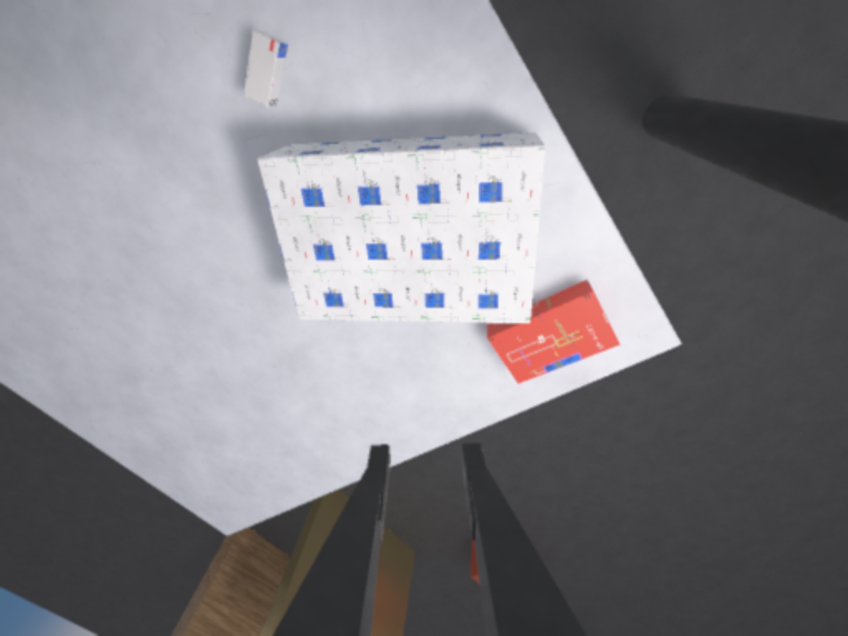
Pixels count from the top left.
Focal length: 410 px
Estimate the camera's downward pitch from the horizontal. Around 57°.
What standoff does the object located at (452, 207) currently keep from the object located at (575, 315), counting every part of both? Around 0.021 m.
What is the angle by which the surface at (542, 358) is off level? Around 0°.
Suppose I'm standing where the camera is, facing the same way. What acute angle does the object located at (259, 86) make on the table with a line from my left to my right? Around 67°.
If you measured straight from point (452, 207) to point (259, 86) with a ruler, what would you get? Around 0.208 m.
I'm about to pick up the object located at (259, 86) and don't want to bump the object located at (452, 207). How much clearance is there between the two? Around 0.036 m.
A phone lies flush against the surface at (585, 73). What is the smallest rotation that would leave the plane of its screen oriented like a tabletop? Around 0°.
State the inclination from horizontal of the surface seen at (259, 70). Around 0°.
